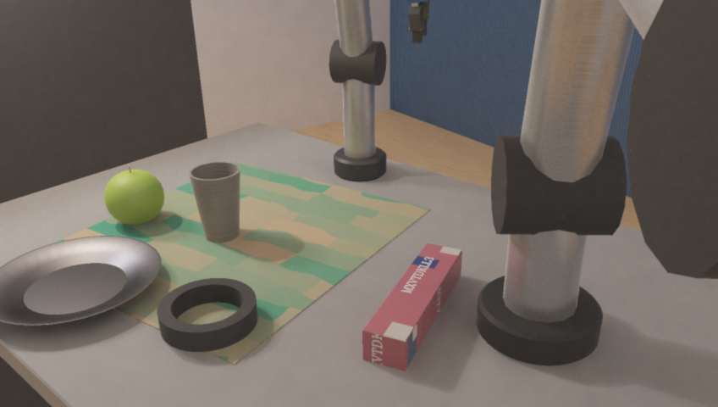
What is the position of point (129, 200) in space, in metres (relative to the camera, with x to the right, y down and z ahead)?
(-0.312, -0.004, 0.871)

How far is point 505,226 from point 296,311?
259mm

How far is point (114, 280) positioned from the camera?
0.769 metres

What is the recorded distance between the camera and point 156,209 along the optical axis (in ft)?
2.950

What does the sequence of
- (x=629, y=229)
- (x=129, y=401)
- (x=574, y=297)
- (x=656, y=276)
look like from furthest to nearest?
(x=629, y=229) > (x=656, y=276) > (x=574, y=297) > (x=129, y=401)

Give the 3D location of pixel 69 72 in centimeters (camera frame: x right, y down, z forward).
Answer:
(-55.6, -25.1, 122.8)

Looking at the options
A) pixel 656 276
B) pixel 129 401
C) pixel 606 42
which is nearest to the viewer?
pixel 606 42

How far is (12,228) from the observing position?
2.996ft

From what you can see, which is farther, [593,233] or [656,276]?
[656,276]

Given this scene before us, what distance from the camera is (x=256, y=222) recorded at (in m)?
0.914

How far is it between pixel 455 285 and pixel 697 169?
572mm

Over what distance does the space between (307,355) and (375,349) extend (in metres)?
0.071

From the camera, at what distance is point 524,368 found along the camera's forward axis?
61.8 cm

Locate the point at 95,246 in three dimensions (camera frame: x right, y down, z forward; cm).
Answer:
(-34.1, 5.5, 82.7)

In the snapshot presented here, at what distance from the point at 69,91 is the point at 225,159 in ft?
1.179

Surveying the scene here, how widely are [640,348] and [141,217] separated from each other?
64.7 centimetres

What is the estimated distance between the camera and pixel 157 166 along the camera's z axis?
1.126m

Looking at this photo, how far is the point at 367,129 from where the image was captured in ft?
3.374

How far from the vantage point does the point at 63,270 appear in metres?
0.793

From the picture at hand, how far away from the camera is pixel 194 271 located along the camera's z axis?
79.2cm

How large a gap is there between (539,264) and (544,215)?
0.188 ft

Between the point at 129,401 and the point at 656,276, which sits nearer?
the point at 129,401

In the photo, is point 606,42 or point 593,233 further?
point 593,233
